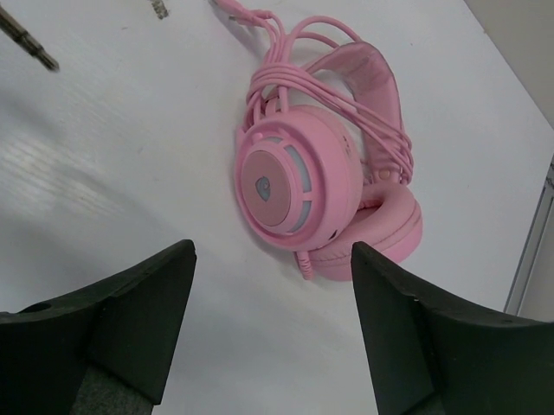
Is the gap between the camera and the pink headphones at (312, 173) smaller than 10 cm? no
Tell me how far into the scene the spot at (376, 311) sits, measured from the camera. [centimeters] The depth of the spot at (376, 311) is 10.9 cm.
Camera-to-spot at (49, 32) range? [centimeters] The picture puts the spot at (49, 32) at a depth of 23.2 cm.
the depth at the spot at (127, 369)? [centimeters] The distance from the camera to the spot at (127, 369) is 8.8 cm.
